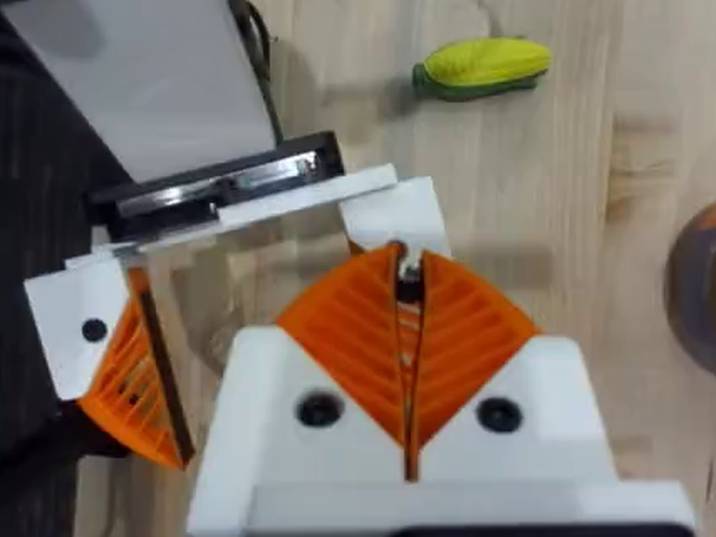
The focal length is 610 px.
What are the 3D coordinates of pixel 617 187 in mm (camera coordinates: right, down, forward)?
(184, -58, 424)

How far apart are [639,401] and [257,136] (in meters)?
0.339

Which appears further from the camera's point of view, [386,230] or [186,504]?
[186,504]

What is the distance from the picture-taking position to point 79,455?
0.407 meters

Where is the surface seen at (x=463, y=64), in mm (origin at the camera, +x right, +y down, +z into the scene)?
(70, -135, 398)

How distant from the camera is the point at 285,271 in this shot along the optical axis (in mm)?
439

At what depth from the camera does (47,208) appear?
1372 mm

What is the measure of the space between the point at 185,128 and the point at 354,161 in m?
0.222

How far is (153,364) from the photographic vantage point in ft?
0.889

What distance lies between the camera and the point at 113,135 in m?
0.213

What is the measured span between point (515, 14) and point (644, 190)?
15.5cm

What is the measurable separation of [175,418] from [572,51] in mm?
351

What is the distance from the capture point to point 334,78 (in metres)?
0.432

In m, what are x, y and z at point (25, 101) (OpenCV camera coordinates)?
(-0.723, -0.366, 1.370)

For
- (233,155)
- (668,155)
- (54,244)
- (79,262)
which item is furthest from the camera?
(54,244)

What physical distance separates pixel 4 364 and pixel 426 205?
1411 mm

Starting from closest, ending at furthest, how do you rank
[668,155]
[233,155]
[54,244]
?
[233,155] → [668,155] → [54,244]

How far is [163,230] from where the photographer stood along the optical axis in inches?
10.40

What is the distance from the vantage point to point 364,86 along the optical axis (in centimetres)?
43.1

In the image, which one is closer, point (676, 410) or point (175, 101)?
point (175, 101)

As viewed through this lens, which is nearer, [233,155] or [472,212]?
[233,155]

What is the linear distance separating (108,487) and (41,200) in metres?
1.096

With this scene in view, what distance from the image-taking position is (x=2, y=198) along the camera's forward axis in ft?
4.511
